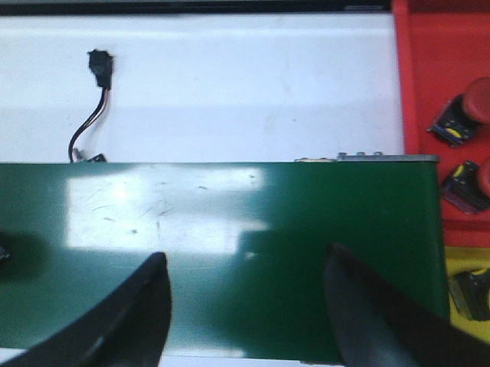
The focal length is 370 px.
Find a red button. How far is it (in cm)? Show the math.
Position in the image: (477, 95)
Opposite edges: (476, 79), (476, 120)
Size in the image = 120 − 79 = 41 px
Real size ≈ 3.2 cm
Depth = focal length × real size / size in the image = 370 × 3.2 / 41 = 28.9 cm
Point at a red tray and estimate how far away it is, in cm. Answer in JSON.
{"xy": [442, 34], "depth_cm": 38.2}
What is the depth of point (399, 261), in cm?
28.0
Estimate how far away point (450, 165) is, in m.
0.353
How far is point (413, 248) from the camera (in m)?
0.281
